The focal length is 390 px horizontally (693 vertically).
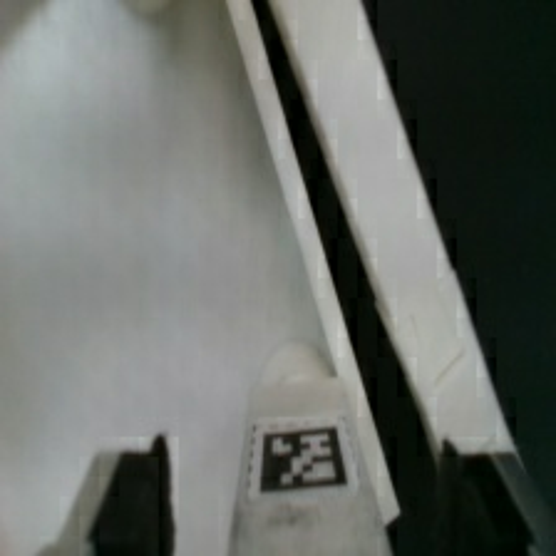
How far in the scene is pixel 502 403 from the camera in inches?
6.09

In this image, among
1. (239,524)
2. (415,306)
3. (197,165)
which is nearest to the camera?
(239,524)

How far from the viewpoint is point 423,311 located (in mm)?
124

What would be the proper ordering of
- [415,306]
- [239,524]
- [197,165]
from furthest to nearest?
[197,165]
[415,306]
[239,524]

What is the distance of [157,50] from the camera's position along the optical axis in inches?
5.57

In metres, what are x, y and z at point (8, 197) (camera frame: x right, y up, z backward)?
(-0.103, 0.016, -0.148)

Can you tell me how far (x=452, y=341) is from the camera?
12.4cm

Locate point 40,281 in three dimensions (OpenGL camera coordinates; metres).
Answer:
(-0.092, -0.002, -0.151)

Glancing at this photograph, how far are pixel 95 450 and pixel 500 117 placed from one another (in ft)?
0.559

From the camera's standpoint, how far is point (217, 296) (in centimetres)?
15.1

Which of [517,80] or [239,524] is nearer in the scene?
[239,524]

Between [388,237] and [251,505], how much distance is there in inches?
2.50

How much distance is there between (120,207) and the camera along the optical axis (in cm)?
14.7

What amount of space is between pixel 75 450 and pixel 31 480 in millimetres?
21

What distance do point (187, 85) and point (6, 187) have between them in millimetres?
72

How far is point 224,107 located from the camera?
14.3cm

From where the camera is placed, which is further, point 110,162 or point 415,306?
point 110,162

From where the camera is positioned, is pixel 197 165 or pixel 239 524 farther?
pixel 197 165

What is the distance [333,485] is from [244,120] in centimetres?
8.4

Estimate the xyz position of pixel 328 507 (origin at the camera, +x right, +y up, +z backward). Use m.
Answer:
(0.010, -0.029, -0.085)

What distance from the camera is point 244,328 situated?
15.2 cm

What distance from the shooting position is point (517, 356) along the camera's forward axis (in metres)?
0.153

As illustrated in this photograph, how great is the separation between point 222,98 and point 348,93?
4.9 cm
